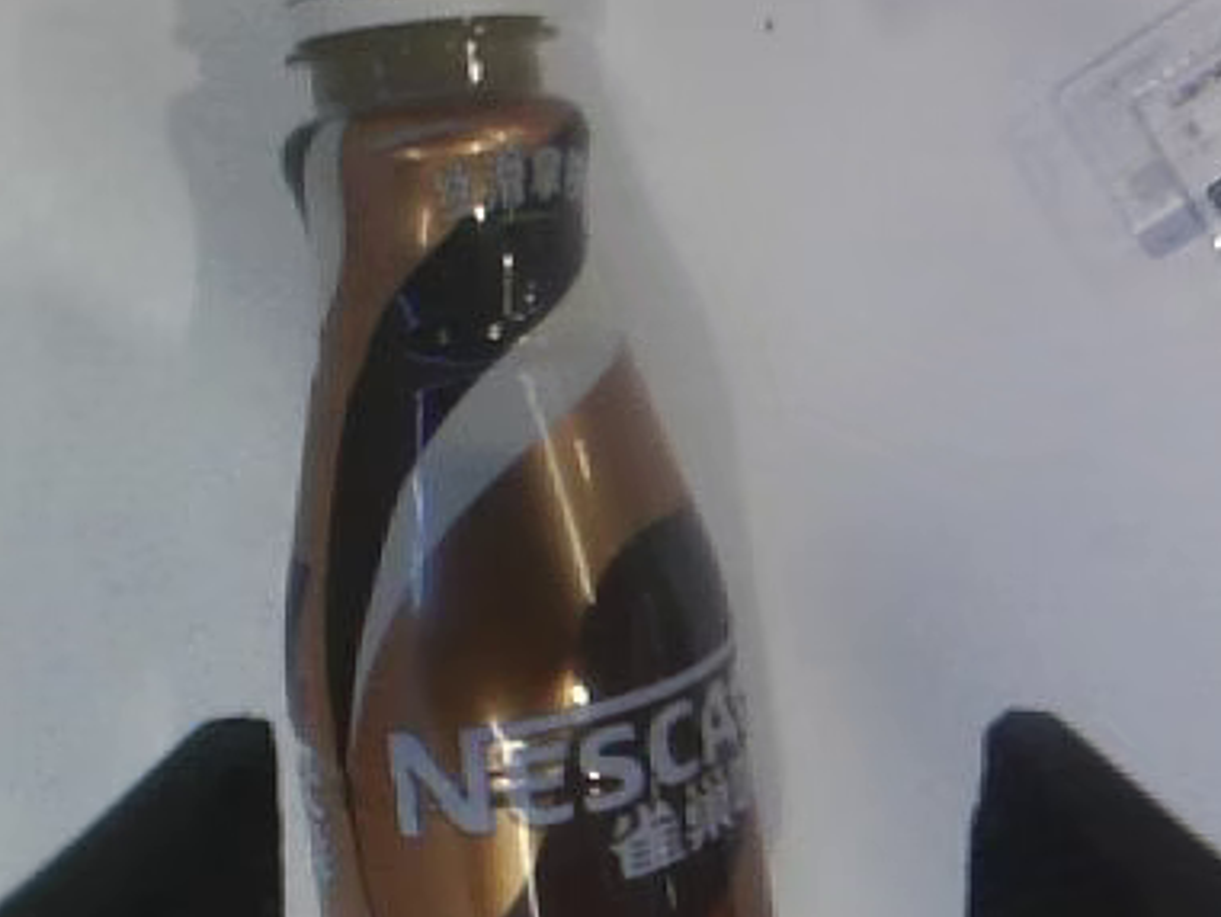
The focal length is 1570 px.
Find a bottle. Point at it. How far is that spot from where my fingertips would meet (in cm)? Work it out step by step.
Where the fingertips would meet: pixel (632, 827), depth ≈ 12.0 cm
Bottle: pixel (511, 639), depth ≈ 17.6 cm
Ahead = object depth - fingertip depth = 17.6 - 12.0 = 5.6 cm
Right of the fingertips ≈ -1.2 cm
Down from the fingertips ≈ -0.6 cm
Distance = √(ahead² + right² + down²) = √(5.6² + (-1.2)² + (-0.6)²) = 5.8 cm
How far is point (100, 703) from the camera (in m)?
0.228
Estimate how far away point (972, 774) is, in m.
0.242
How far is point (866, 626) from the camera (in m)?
0.236
